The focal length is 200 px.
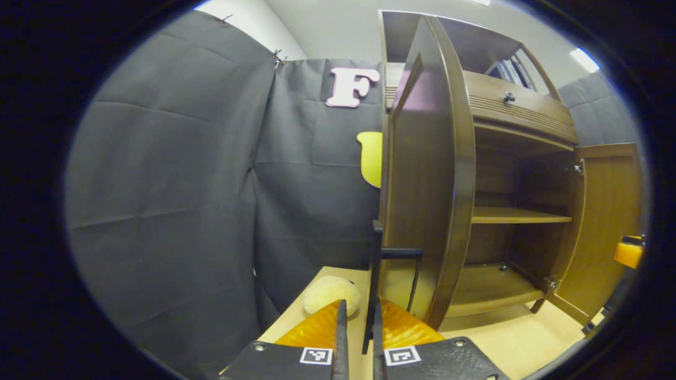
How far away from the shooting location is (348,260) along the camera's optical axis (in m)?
0.971

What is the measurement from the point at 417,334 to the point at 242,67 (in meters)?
1.196

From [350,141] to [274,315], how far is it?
117.8cm

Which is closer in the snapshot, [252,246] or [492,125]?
[492,125]

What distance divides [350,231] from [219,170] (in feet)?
2.273

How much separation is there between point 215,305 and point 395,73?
1026mm

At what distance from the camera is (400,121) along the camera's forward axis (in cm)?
30.8

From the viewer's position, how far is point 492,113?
30.5 cm

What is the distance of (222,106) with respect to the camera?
26.90 inches

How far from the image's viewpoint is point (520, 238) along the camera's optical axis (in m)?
0.523

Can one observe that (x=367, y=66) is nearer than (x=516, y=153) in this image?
No

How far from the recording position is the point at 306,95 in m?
1.041

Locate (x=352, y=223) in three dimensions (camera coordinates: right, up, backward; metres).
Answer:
(0.073, -0.189, -0.972)

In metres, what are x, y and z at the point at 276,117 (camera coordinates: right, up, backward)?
(-0.339, 0.447, -0.971)

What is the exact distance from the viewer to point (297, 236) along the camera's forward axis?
94.3 centimetres

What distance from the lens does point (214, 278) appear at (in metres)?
0.573
